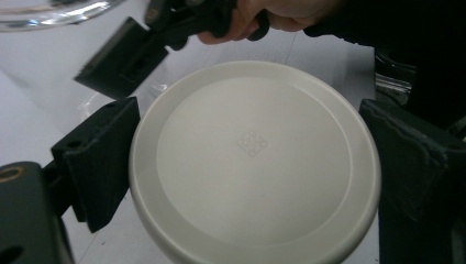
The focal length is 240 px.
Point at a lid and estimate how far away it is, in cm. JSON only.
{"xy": [255, 165], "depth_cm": 8.0}
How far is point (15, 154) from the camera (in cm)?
21.2
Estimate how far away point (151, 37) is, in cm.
11.4
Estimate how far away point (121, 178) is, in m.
0.081
